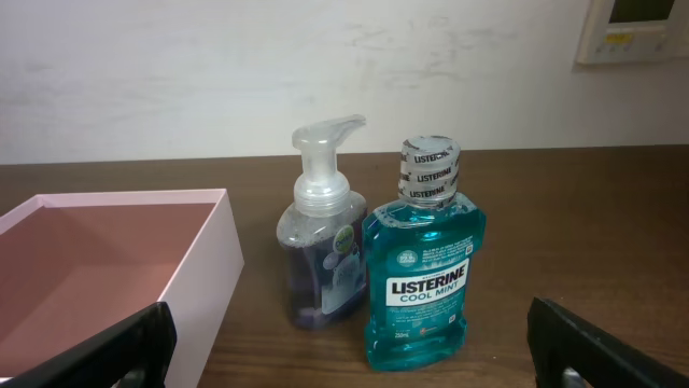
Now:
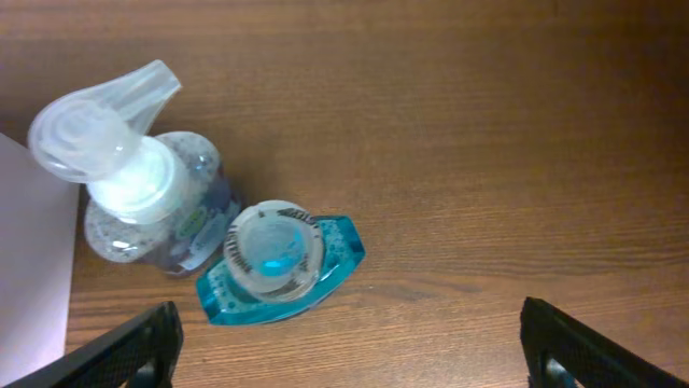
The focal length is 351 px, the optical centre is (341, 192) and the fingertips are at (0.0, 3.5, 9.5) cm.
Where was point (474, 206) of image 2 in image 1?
[589, 299]
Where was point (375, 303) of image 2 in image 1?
[501, 373]
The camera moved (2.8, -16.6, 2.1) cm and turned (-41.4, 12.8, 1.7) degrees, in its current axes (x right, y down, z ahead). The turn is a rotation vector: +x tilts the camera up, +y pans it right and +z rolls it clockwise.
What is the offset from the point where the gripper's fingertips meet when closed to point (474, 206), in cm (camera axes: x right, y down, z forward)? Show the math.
Match in image 1: (589, 299)
Lens distortion: small
Corrected for the turn = (589, 299) rotated by (41.4, -12.8, -1.7) degrees = (493, 28)
Shift in y = 28 - 206 = -178 px
Pixels from centre = 28 - 192 = -164 px
Depth = (focal length × move down - pixels from centre × move ahead) / shift = (351 × (-16.6) - (-164) × 2.1) / (-178) = (-5826.6 - (-344.4)) / (-178) = -5482.2 / (-178) = 30.8 cm
Right of the camera = (x - centre x) × depth / focal length = (474 - 341) × 30.8 / 351 = 11.7 cm
Down from the camera = (y - centre y) × depth / focal length = (206 - 192) × 30.8 / 351 = 1.2 cm
From the fingertips = (right, down, depth) - fingertips = (11.7, 1.2, 30.8) - (0.0, 3.5, 9.5) = (11.7, -2.3, 21.3) cm
Between the fingers? no
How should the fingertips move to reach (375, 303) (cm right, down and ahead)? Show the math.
Match in image 1: (501, 373)
Lens distortion: small
Corrected for the turn = (501, 373) rotated by (41.4, -12.8, -1.7) degrees = (404, 97)
Shift in y = 97 - 303 = -206 px
Pixels from centre = 97 - 192 = -95 px
Depth = (focal length × move down - pixels from centre × move ahead) / shift = (351 × (-16.6) - (-95) × 2.1) / (-206) = (-5826.6 - (-199.5)) / (-206) = -5627.1 / (-206) = 27.3 cm
Right of the camera = (x - centre x) × depth / focal length = (375 - 341) × 27.3 / 351 = 2.6 cm
Down from the camera = (y - centre y) × depth / focal length = (303 - 192) × 27.3 / 351 = 8.6 cm
From the fingertips = (right, down, depth) - fingertips = (2.6, 8.6, 27.3) - (0.0, 3.5, 9.5) = (2.6, 5.1, 17.8) cm
Between the fingers? no
